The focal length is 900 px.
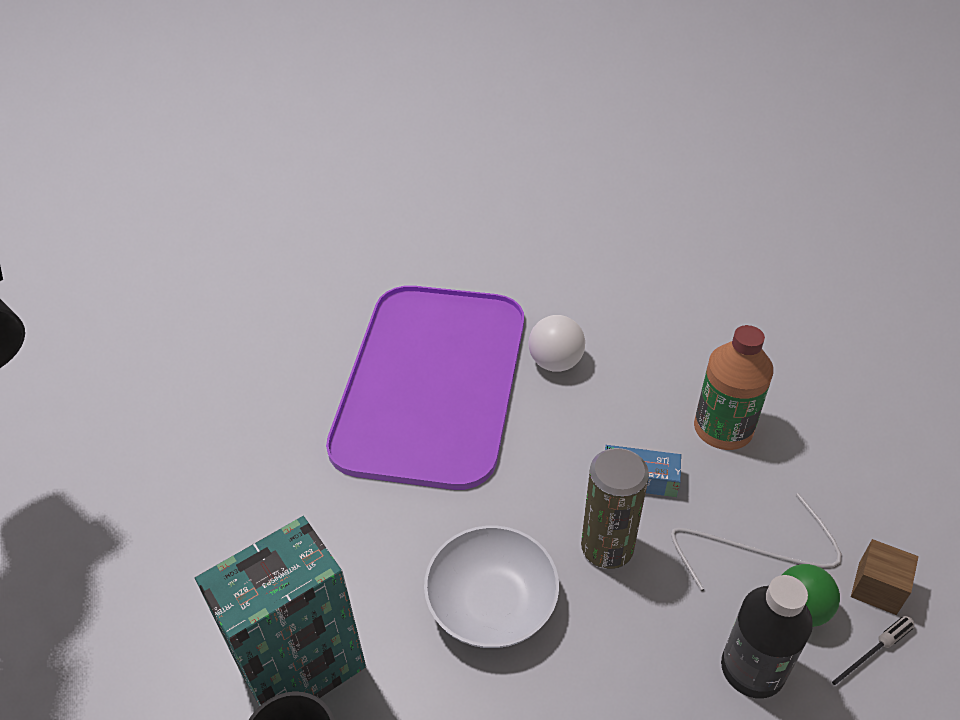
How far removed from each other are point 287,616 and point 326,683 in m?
0.139

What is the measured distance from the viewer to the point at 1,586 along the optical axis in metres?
0.896

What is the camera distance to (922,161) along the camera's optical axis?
1.359m

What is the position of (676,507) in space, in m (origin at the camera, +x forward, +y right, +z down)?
(0.945, 0.205, 0.154)

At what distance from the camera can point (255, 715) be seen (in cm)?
69.3

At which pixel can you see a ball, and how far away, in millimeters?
(556, 343), 1033 millimeters

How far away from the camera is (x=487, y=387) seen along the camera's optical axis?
106.1cm

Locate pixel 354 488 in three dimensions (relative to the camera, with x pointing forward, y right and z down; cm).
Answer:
(96.9, -13.4, 13.8)

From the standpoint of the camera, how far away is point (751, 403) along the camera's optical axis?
94.0cm

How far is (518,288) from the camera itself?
46.54 inches

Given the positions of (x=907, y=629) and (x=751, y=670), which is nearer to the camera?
(x=751, y=670)

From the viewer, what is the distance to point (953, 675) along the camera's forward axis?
817 mm

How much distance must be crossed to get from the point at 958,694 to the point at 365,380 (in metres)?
0.679

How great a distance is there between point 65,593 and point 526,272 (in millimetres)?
662

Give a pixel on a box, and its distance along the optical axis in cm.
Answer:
(285, 614), 69.4 cm

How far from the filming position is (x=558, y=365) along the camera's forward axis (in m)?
1.045

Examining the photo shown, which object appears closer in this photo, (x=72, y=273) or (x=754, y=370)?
(x=754, y=370)

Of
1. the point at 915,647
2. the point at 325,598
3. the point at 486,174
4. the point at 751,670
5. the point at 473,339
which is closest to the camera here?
the point at 325,598

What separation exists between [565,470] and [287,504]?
29.9 cm
